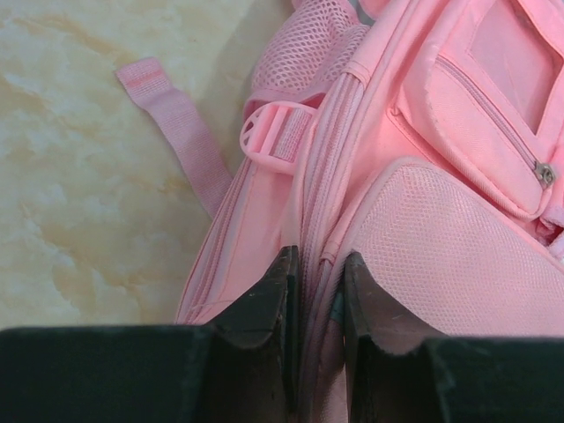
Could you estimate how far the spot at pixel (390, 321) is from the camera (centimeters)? about 7.8 cm
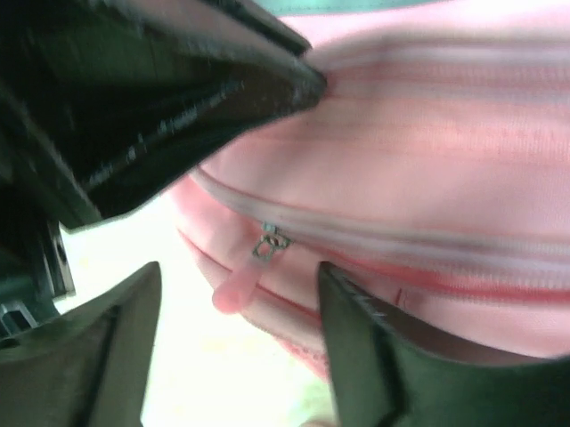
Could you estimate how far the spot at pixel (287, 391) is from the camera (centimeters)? about 23.9 cm
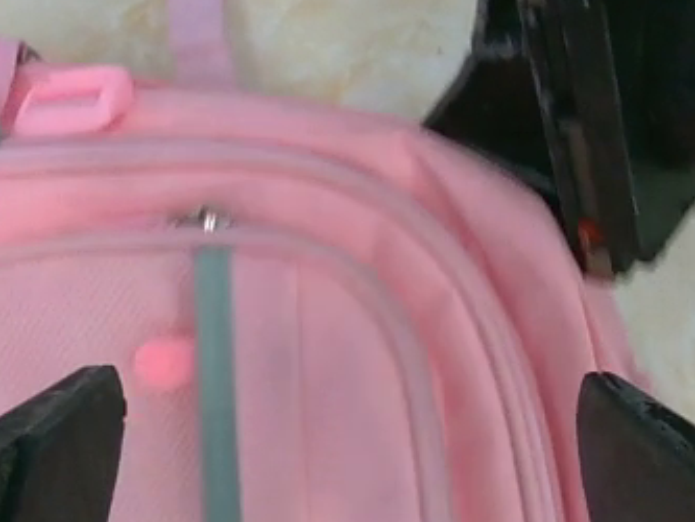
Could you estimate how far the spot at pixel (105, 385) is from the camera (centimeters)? about 14.0 cm
